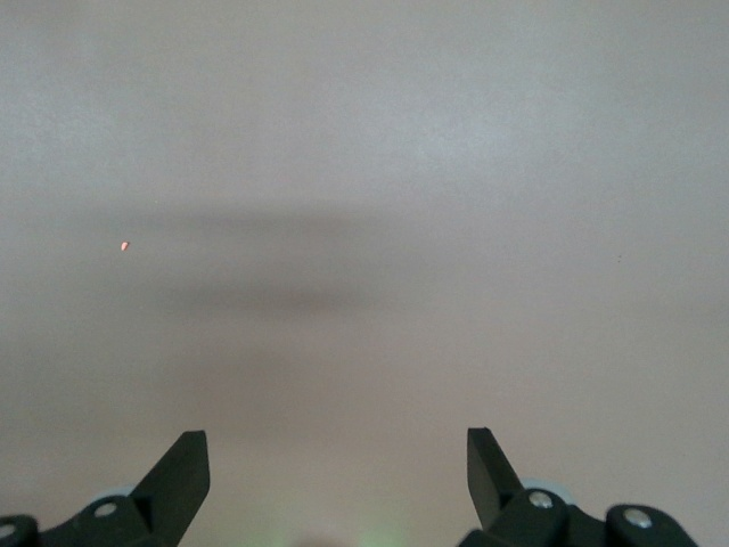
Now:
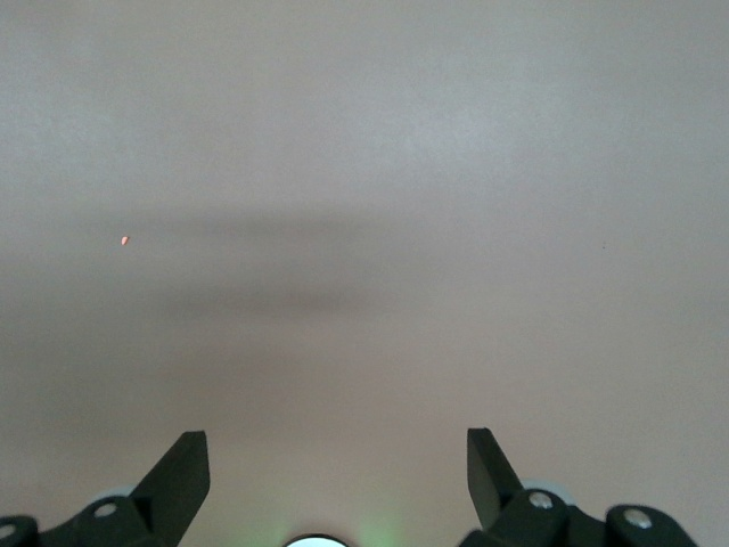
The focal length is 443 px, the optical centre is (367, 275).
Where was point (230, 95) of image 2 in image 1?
[236, 98]
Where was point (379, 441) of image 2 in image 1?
[383, 456]
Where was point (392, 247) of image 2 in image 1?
[400, 258]
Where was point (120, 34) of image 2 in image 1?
[123, 34]
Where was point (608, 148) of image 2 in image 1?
[626, 159]
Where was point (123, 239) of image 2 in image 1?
[123, 245]
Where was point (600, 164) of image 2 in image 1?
[618, 175]
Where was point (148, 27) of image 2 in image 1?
[152, 27]
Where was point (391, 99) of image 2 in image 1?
[402, 105]
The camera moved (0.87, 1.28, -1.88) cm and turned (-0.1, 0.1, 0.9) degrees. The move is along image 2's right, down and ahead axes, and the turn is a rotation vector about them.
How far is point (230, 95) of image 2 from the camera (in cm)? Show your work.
Match in image 1: (236, 98)
Lens distortion: small
Without the rotation = (236, 98) rotated by (0.1, -0.1, -0.9) degrees = (232, 99)
Shift in y = 99 - 95 = 4 px, too small to triangulate
Depth ≈ 55.8 cm
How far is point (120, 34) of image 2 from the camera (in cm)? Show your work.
Match in image 1: (123, 34)
Lens distortion: small
Without the rotation = (123, 34) rotated by (0.1, -0.1, -0.9) degrees = (118, 37)
Shift in y = 37 - 34 = 3 px, too small to triangulate
Depth ≈ 54.4 cm
